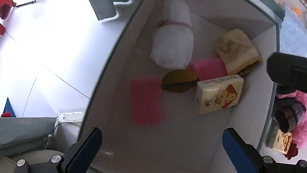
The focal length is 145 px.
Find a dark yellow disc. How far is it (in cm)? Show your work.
Location: (179, 81)
Endpoints: (161, 82), (198, 79)
Apparent span = √((198 − 161)² + (82 − 79)²) = 37 px
Real span ≈ 5.1 cm
Distance = focal length × real span ÷ apparent span = 145 × 5.1 ÷ 37 = 20.0 cm
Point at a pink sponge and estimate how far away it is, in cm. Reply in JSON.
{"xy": [208, 69], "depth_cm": 21.3}
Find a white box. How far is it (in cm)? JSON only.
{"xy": [117, 48], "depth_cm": 13.6}
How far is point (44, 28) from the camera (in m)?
0.749
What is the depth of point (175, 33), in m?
0.190
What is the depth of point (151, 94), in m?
0.208
